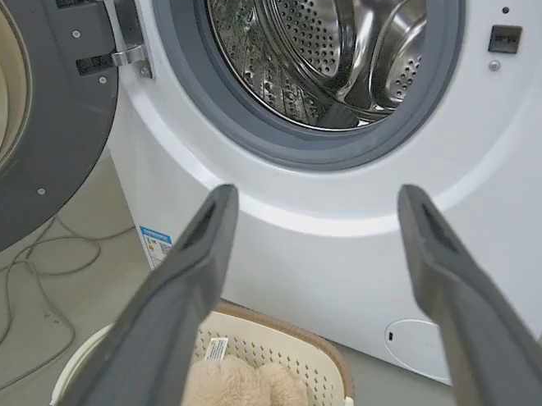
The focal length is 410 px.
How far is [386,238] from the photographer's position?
44.6 cm

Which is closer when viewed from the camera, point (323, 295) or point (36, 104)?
point (36, 104)

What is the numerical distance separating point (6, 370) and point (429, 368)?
644mm

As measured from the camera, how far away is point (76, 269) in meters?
0.86

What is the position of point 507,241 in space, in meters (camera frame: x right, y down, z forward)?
(0.228, 0.038, 0.372)

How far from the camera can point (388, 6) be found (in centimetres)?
66.6

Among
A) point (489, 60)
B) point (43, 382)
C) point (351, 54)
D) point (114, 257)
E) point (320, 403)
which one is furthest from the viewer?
point (114, 257)

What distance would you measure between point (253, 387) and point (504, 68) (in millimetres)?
422

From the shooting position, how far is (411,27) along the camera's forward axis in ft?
2.16

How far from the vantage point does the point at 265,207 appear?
0.54 m

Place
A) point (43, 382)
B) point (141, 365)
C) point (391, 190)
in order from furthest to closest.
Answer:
point (43, 382) > point (391, 190) > point (141, 365)

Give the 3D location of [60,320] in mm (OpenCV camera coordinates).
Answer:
(-368, 205, 757)

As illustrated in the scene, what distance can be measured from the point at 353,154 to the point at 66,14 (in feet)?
1.11

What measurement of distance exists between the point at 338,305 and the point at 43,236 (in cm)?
73.3

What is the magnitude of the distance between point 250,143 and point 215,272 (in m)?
0.42

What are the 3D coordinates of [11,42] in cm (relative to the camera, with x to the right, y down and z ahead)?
(-25.8, -16.1, 41.2)

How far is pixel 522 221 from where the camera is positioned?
0.35 meters

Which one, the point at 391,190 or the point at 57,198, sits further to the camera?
the point at 57,198

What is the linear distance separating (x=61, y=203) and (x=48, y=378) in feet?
1.01

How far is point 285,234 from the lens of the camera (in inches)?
20.83

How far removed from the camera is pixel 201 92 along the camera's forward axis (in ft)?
1.62

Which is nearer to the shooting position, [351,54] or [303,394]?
[303,394]

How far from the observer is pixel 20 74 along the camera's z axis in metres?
0.43
